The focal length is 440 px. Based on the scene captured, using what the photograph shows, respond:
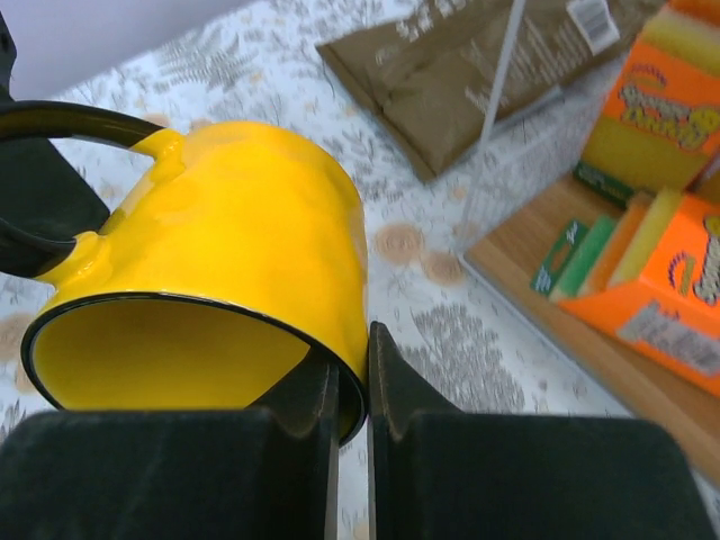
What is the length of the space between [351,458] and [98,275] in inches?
8.55

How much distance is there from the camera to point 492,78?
1.250 feet

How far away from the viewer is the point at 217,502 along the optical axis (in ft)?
0.099

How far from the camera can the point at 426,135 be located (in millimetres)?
364

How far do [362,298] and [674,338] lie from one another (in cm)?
20.7

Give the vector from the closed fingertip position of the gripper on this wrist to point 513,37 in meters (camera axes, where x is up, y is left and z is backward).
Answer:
(0.116, -0.064, -0.030)

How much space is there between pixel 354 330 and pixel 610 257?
21.4cm

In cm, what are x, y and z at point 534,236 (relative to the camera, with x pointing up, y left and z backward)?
(2.8, -12.8, -32.3)

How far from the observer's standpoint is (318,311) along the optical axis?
0.106 meters

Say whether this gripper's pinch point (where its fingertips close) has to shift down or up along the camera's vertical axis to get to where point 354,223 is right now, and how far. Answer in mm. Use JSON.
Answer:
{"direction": "up", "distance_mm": 36}

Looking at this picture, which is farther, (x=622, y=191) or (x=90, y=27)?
(x=90, y=27)

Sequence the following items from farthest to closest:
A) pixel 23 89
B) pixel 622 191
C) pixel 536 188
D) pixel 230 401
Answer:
pixel 23 89, pixel 536 188, pixel 622 191, pixel 230 401

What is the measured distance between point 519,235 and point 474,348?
0.091 m

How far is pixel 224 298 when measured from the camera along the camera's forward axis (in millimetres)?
91

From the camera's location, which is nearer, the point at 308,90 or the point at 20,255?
the point at 20,255

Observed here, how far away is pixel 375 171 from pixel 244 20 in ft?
0.927

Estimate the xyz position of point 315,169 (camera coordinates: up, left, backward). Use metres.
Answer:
(0.033, 0.014, -0.139)

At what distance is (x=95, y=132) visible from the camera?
117mm

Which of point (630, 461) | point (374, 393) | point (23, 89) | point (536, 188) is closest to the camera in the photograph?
point (630, 461)

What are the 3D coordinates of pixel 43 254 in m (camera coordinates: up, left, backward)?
(0.004, 0.070, -0.097)

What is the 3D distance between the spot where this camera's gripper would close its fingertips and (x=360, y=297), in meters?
0.024

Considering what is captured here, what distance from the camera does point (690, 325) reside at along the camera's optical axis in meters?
0.227

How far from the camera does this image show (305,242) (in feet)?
0.378

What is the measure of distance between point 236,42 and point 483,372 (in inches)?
17.26

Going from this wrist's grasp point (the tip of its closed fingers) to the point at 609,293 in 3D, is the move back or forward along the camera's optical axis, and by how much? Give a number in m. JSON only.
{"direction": "forward", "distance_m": 0.099}

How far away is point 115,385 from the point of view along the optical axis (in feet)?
0.433
